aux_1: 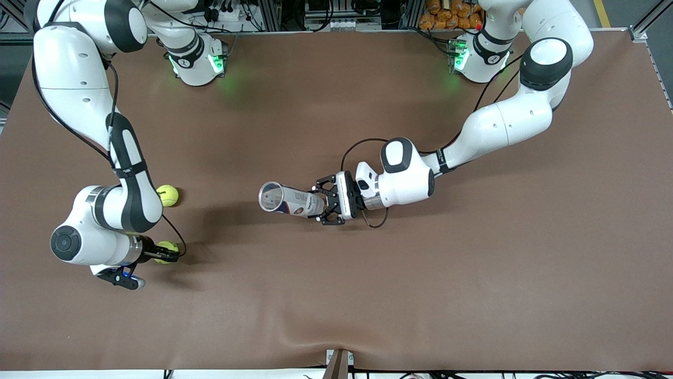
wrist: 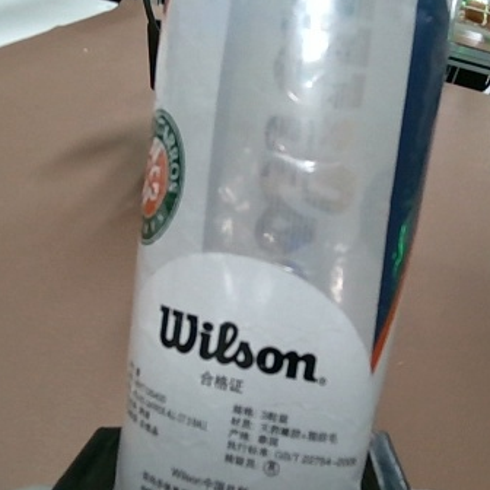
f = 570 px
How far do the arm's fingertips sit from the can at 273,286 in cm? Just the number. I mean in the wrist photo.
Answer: 8.0
